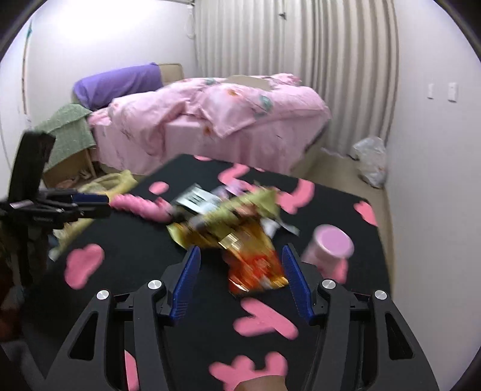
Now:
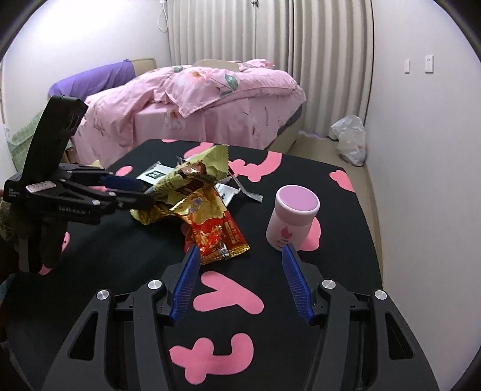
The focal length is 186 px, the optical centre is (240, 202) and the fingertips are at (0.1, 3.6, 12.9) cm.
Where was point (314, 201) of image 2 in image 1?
[348, 244]
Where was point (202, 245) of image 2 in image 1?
[247, 278]
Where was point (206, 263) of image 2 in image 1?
[248, 292]
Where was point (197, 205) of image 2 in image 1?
[245, 240]
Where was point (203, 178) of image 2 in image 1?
[253, 216]
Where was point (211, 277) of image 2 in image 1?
[250, 303]
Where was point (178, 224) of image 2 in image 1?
[219, 252]
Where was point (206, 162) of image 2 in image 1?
[259, 204]
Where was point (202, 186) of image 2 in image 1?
[249, 223]
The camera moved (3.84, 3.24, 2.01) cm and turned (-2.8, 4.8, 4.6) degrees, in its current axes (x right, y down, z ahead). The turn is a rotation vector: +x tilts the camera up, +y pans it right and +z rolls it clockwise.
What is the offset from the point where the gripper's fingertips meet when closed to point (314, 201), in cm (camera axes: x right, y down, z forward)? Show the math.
Match in image 1: (348, 244)
Lens distortion: too large to triangulate
Depth ≈ 19.3 cm
Right of the camera ≈ 8.1 cm
Down from the camera ≈ -0.2 cm
From the fingertips = (right, down, depth) - fingertips = (8.1, -0.2, 19.3) - (0.1, 3.6, 12.9) = (8.0, -3.8, 6.4) cm
Between the fingers? no
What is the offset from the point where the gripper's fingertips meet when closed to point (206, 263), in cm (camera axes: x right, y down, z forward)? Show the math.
Match in image 1: (248, 292)
Lens distortion: too large to triangulate
Depth ≈ 19.1 cm
Right of the camera ≈ -3.7 cm
Down from the camera ≈ 6.6 cm
From the fingertips = (right, down, depth) - fingertips = (-3.7, 6.6, 19.1) - (0.1, 3.6, 12.9) = (-3.8, 3.0, 6.2) cm
Between the fingers? no
